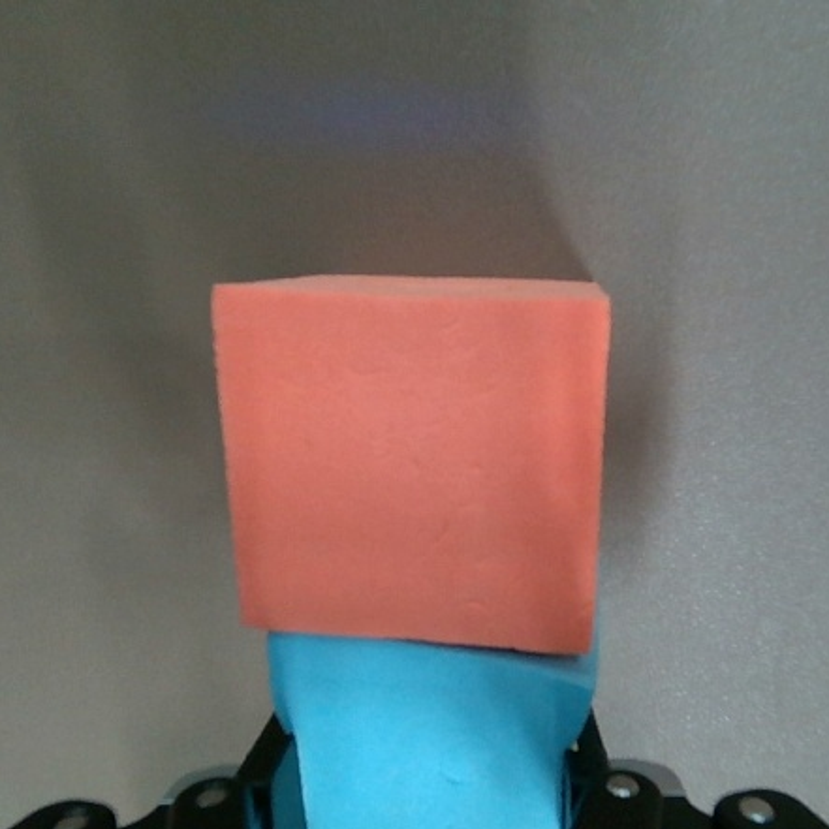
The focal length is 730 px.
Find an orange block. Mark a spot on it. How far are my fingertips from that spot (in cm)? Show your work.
Where the fingertips would meet: pixel (435, 719), depth ≈ 16.4 cm
Orange block: pixel (414, 422), depth ≈ 11.4 cm
Forward = object depth - fingertip depth = 11.4 - 16.4 = -5.0 cm
Right of the fingertips ≈ 0.0 cm
Down from the fingertips ≈ -6.5 cm
Straight-line distance = sqrt(forward^2 + right^2 + down^2) = sqrt((-5.0)^2 + 0.0^2 + (-6.5)^2) = 8.2 cm
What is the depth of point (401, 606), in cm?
12.2
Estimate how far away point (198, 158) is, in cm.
16.2
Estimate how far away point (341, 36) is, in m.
0.153
